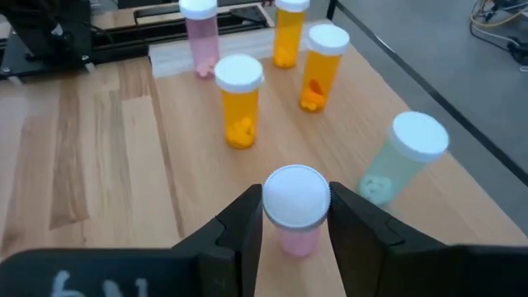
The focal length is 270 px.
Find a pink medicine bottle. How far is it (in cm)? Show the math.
Pixel: (206, 36)
Endpoints: (188, 39), (218, 38)
Span in pixels = √((218 - 188)² + (39 - 38)²) = 30 px
Real span ≈ 2.2 cm
Depth = focal length × real span / span in pixels = 270 × 2.2 / 30 = 19.8 cm
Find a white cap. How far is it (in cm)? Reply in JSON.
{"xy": [295, 190], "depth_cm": 10.1}
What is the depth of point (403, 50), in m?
2.101
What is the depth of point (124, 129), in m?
0.376
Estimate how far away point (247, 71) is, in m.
0.147
